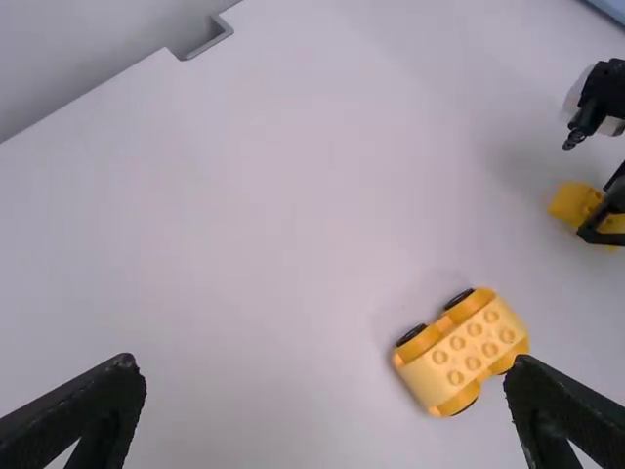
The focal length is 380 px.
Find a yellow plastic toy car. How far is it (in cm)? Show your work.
Pixel: (443, 359)
Opposite edges: (411, 392), (509, 308)
Size in pixels = sqrt((509 - 411)**2 + (392 - 308)**2) = 129 px
True size ~ 9.1 cm
Distance = focal length * true size / size in pixels = 380 * 9.1 / 129 = 26.8 cm
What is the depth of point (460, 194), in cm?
34.1
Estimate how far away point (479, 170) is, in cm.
35.0
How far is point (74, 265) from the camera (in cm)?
30.3
